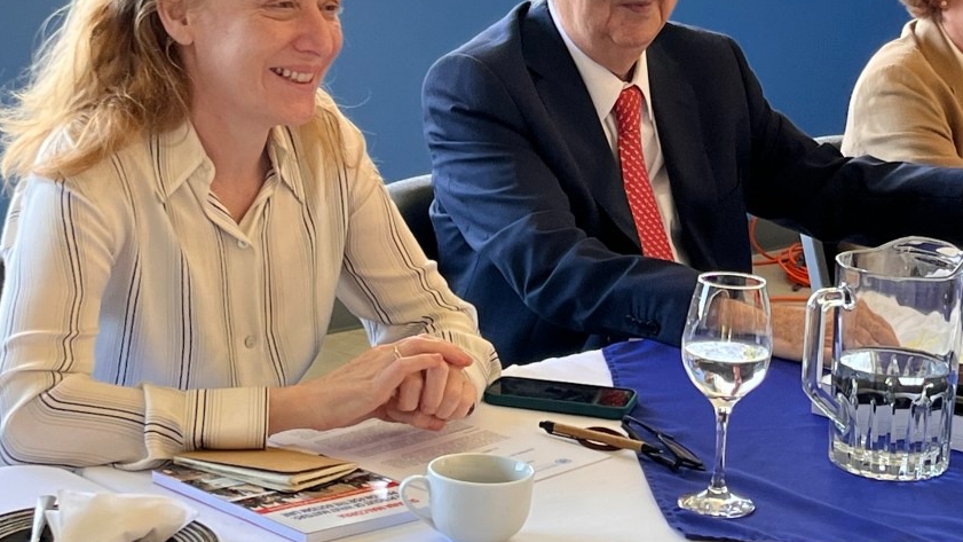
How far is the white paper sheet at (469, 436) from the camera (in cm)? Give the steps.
Opposite edges: (275, 444), (578, 447)
True size across the view ~ 29.3 cm
Size in pixels = sqrt((578 - 275)**2 + (447 - 444)**2) = 303 px
Focal length ~ 1710 px
Depth = focal length * true size / size in pixels = 1710 * 29.3 / 303 = 165.4 cm
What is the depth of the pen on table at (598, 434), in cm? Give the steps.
Opposite edges: (541, 429), (644, 444)
True size across the view ~ 10.0 cm
Size in pixels = sqrt((644 - 541)**2 + (444 - 429)**2) = 104 px
Depth = focal length * true size / size in pixels = 1710 * 10.0 / 104 = 164.4 cm
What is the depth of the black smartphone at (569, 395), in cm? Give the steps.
Opposite edges: (486, 388), (634, 406)
True size across the view ~ 15.4 cm
Size in pixels = sqrt((634 - 486)**2 + (406 - 388)**2) = 149 px
Depth = focal length * true size / size in pixels = 1710 * 15.4 / 149 = 176.7 cm
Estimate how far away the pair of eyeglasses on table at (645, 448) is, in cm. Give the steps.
Opposite edges: (540, 422), (704, 466)
True size across the view ~ 16.3 cm
Size in pixels = sqrt((704 - 540)**2 + (466 - 422)**2) = 170 px
Depth = focal length * true size / size in pixels = 1710 * 16.3 / 170 = 164.0 cm
